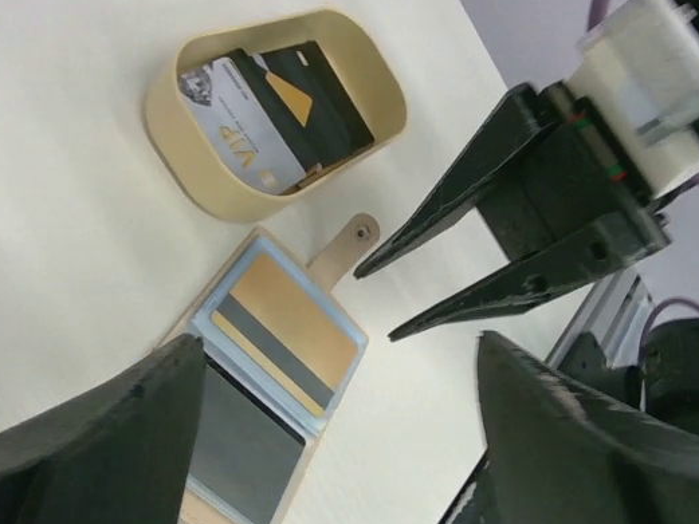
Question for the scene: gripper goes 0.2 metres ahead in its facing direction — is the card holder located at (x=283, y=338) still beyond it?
No
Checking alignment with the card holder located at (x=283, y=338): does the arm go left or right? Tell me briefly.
Relative to my fingers, the card holder located at (x=283, y=338) is on my left.
